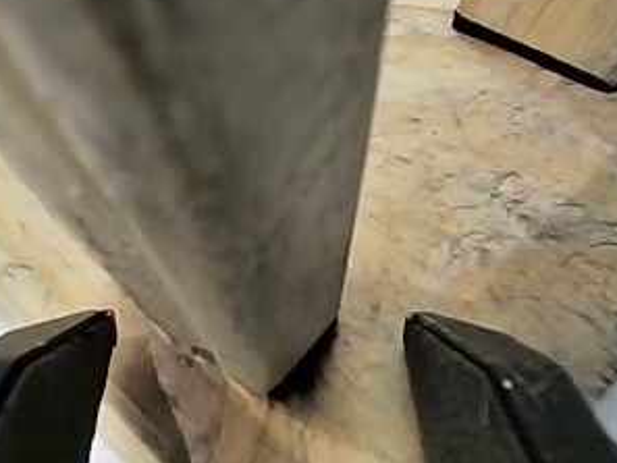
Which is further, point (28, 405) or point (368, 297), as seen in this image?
point (368, 297)

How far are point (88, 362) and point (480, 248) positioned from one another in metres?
0.072

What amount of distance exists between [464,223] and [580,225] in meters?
0.021

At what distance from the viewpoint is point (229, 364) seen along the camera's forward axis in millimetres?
93

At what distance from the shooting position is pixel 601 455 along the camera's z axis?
0.061 metres

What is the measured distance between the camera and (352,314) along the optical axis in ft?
0.355

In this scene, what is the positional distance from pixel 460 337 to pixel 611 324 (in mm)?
39

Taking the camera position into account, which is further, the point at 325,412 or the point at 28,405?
the point at 325,412

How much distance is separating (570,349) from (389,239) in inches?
1.43

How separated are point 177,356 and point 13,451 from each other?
1.60 inches

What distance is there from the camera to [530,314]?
107 mm

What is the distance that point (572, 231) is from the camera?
0.388 feet

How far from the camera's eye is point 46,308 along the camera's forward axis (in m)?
0.111

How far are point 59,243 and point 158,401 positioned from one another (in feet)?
0.148

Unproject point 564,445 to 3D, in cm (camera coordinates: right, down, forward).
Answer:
(2.5, 2.1, 6.2)

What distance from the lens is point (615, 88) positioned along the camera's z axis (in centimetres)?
14.5

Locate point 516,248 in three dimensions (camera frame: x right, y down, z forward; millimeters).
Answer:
(38, 3, 116)

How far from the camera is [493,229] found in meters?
0.119

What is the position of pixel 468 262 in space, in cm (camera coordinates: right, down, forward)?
(2.9, 0.6, 11.5)

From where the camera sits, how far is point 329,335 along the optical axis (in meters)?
0.106
